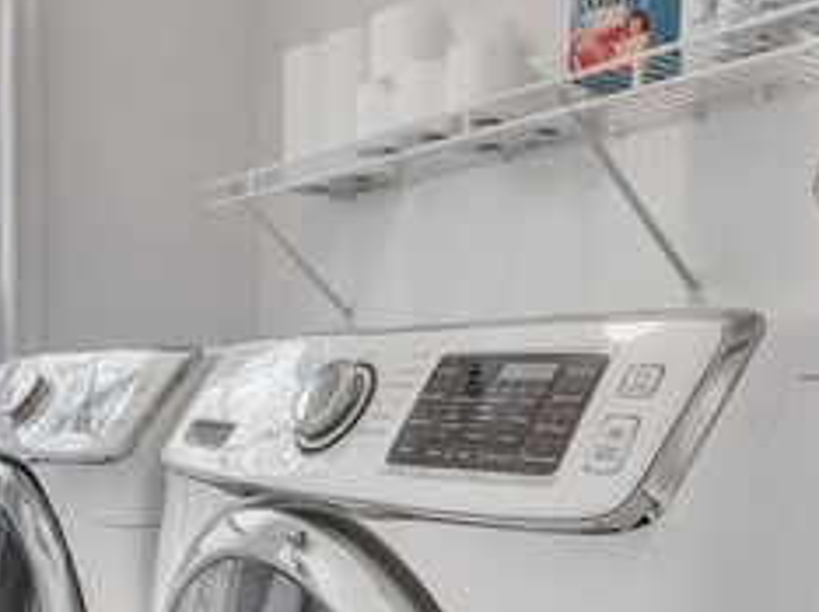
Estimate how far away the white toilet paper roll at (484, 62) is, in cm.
175.0
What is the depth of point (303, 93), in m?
2.17
